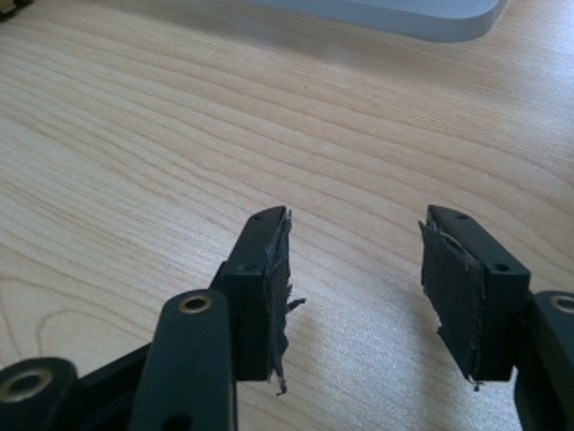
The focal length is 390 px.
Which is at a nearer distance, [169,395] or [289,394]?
[169,395]

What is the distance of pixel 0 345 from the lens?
13.2cm

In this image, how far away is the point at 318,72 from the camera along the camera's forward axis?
0.190m

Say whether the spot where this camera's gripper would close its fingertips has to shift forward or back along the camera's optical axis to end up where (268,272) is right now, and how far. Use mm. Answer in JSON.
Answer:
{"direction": "back", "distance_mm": 37}

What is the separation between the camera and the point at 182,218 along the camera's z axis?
0.151 m

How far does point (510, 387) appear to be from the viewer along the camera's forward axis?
3.84 inches

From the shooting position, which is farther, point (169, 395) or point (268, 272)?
point (268, 272)

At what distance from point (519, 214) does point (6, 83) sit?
26.6 cm

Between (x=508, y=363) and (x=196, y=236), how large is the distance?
0.107m

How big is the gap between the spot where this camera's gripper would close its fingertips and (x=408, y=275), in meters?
0.025

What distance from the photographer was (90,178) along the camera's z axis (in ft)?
0.564

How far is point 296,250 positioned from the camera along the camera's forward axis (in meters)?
0.134

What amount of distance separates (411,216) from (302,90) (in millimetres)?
86

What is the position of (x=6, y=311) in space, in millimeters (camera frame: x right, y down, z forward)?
(-93, 32, 139)

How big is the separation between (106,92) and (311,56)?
0.107 m

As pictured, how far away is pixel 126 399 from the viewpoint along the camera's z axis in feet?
0.208

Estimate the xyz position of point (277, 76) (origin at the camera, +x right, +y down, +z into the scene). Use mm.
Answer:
(-4, -69, 194)

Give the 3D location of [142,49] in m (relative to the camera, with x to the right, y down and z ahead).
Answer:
(-0.081, -0.095, 0.230)

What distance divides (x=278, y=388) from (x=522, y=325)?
0.068m

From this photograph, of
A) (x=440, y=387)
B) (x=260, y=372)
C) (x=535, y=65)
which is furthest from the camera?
(x=535, y=65)

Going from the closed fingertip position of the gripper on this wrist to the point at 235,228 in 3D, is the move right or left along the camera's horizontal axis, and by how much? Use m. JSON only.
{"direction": "left", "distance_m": 0.038}

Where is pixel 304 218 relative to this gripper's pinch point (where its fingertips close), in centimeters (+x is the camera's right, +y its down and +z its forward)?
(-1.3, -0.5, 3.0)

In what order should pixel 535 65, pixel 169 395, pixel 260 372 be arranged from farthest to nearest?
pixel 535 65, pixel 260 372, pixel 169 395

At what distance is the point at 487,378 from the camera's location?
0.071m

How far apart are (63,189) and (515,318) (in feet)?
0.564

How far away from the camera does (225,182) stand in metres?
0.158

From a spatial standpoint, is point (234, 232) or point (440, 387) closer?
point (440, 387)
